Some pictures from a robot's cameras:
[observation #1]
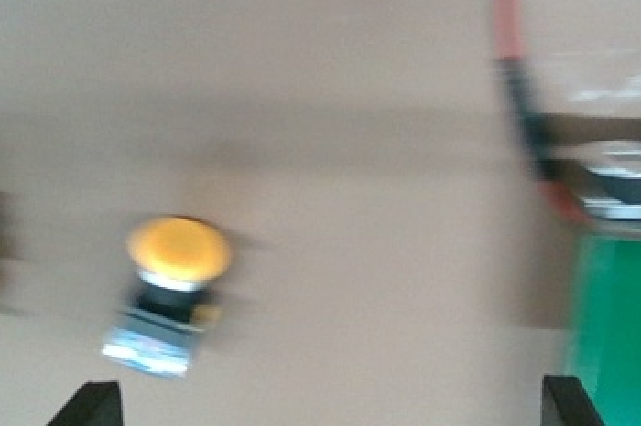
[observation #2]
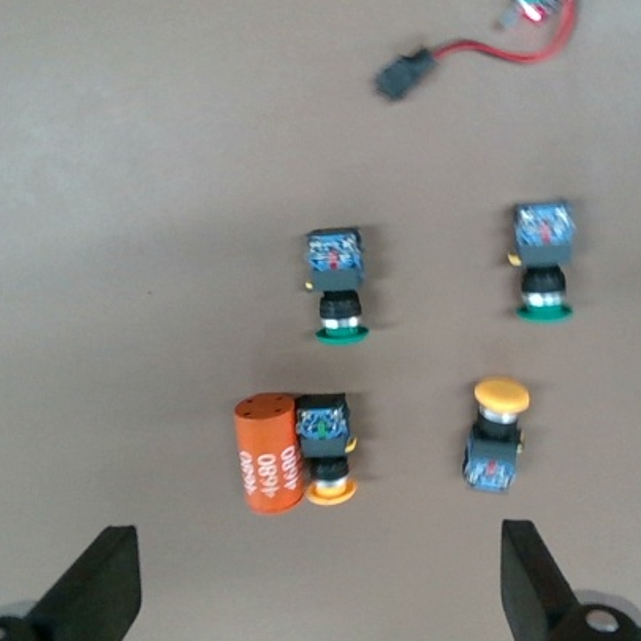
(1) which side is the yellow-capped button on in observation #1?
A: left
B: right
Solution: A
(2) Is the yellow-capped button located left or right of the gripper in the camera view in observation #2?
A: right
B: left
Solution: A
